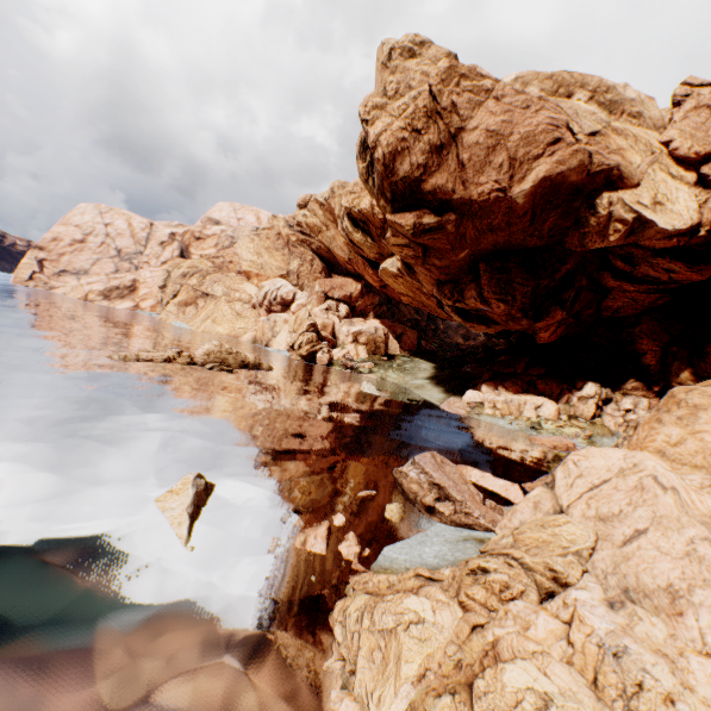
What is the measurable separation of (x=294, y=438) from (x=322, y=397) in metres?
13.7

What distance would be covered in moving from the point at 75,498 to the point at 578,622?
48.6 feet

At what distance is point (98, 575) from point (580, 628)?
11.1 metres

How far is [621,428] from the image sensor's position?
42.7 metres

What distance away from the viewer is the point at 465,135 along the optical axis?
32.8 meters

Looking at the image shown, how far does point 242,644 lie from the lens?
8786mm

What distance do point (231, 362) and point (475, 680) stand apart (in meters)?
39.8

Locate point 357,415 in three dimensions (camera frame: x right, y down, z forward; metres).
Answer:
(0.21, 5.16, 33.19)

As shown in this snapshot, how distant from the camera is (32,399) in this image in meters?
21.2

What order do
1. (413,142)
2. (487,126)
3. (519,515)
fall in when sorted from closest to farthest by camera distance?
(519,515)
(487,126)
(413,142)

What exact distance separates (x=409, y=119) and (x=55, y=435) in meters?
35.4

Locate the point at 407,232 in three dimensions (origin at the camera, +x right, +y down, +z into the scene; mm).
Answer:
(5238, -12280, 37871)

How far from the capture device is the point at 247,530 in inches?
521

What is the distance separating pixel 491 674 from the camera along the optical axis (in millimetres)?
6465

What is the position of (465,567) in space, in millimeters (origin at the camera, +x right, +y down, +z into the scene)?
(2703, 5223, 9414)

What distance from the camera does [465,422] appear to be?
3967cm

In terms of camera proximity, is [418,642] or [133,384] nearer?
[418,642]

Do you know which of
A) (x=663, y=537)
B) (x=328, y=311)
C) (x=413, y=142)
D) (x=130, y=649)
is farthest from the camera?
(x=328, y=311)

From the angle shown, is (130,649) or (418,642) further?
(130,649)

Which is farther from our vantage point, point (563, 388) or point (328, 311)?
point (328, 311)

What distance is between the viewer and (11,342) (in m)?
33.7

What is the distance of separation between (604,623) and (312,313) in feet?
213

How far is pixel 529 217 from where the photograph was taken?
3369 centimetres
